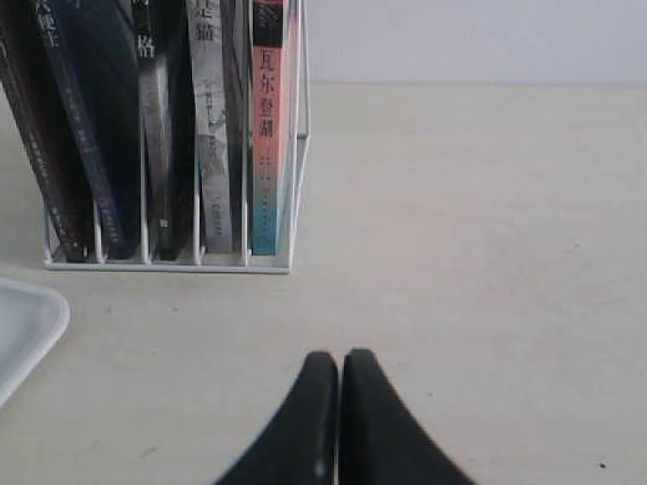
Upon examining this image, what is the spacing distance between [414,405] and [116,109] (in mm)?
257

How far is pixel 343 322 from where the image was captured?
1.229 feet

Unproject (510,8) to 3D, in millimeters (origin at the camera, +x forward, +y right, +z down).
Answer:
(609, 188, -235)

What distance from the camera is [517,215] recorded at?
467mm

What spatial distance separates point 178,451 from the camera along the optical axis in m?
0.305

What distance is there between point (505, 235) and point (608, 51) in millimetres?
315

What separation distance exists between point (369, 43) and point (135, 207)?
0.332 m

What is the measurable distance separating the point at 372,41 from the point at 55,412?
47.0 centimetres

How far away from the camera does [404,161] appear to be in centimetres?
53.3

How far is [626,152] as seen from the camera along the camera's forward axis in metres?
0.546

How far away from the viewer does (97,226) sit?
0.409 m

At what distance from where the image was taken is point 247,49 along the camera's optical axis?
34.6cm

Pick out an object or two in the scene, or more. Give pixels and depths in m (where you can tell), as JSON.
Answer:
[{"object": "blue book", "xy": [84, 96], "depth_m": 0.357}, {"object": "rack", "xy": [299, 121]}]

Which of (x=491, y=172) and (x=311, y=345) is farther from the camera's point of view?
(x=491, y=172)

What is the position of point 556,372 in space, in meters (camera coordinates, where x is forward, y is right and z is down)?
(0.344, 0.131, 0.073)

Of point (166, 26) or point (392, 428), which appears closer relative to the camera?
point (392, 428)

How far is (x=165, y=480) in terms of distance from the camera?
293mm

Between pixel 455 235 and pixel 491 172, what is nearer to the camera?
pixel 455 235
